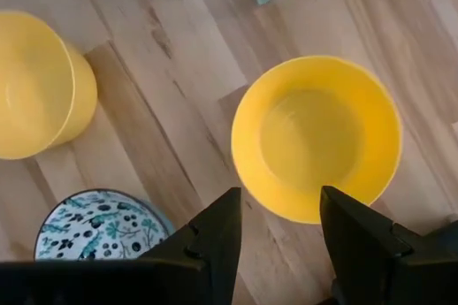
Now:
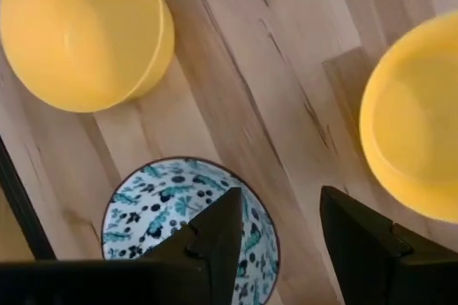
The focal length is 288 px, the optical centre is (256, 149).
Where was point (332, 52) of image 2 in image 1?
[224, 91]
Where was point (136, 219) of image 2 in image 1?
[69, 245]
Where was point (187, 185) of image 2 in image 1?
[113, 212]
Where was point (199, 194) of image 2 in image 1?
[126, 218]
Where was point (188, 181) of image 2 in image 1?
[114, 208]
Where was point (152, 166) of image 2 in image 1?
[72, 199]
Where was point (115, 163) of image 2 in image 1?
[56, 199]
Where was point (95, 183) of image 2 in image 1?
[39, 217]
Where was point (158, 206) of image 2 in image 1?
[90, 232]
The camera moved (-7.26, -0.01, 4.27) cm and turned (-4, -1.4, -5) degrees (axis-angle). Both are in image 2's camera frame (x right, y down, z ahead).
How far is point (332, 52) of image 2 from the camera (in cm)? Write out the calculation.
Same point in image 1: (224, 91)
Lens distortion: small
Without the rotation = (224, 91) rotated by (4, 1.4, 5) degrees = (237, 68)
Shift in x = 237 - 332 = -95 px
Pixels from centre = 237 - 256 = -19 px
Depth = (focal length * move right - pixels from centre * move ahead) / shift = (288 * (-7.26) - (-19) * 4.27) / (-95) = (-2090.88 - (-81.13)) / (-95) = -2009.75 / (-95) = 21.2 cm
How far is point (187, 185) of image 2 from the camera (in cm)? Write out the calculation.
Same point in image 1: (113, 212)
Lens distortion: small
Without the rotation = (113, 212) rotated by (4, 1.4, 5) degrees = (119, 179)
Shift in x = 119 - 187 = -68 px
Pixels from centre = 119 - 256 = -137 px
Depth = (focal length * move right - pixels from centre * move ahead) / shift = (288 * (-7.26) - (-137) * 4.27) / (-68) = (-2090.88 - (-584.99)) / (-68) = -1505.89 / (-68) = 22.1 cm
